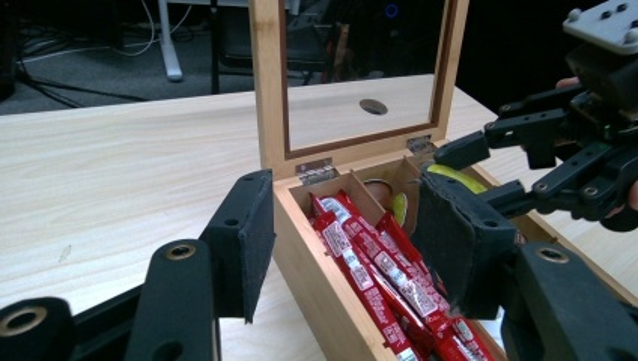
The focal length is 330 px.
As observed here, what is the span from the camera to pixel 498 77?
3.534 feet

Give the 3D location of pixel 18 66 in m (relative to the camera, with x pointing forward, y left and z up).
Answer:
(1.415, 1.308, 0.496)

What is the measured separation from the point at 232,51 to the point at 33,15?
120.7 cm

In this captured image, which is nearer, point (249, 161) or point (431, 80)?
point (431, 80)

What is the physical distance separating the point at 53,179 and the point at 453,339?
382 mm

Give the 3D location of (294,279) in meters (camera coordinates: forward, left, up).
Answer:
(0.273, 0.021, -0.082)

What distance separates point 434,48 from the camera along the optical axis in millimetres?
328

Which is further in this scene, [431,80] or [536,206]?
[431,80]

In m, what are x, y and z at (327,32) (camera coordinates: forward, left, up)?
(0.260, -0.007, 0.118)

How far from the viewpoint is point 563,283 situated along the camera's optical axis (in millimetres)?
61

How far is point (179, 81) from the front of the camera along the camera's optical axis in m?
1.618

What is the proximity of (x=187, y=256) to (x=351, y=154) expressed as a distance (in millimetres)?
256

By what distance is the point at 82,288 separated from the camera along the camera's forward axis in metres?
0.255

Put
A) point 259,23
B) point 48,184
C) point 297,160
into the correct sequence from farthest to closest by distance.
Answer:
point 48,184 > point 297,160 > point 259,23

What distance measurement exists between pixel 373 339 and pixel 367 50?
0.231 m

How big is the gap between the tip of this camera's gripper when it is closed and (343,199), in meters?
0.184

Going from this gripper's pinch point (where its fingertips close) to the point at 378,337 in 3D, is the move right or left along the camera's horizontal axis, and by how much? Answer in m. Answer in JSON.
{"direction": "right", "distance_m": 0.027}

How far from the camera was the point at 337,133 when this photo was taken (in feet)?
1.001

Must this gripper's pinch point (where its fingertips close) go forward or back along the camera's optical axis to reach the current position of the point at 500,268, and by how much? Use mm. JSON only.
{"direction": "back", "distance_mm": 38}

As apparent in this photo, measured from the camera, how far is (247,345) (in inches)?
9.83

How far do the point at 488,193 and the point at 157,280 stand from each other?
195 millimetres

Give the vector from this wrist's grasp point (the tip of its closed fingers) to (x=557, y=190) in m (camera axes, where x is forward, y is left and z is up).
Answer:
(0.070, -0.125, 0.002)

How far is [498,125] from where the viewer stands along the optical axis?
24.0 centimetres

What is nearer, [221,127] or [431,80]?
[431,80]

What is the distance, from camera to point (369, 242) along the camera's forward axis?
25.3cm

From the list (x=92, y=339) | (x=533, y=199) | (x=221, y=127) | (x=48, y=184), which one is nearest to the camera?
(x=92, y=339)

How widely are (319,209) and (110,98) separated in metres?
1.513
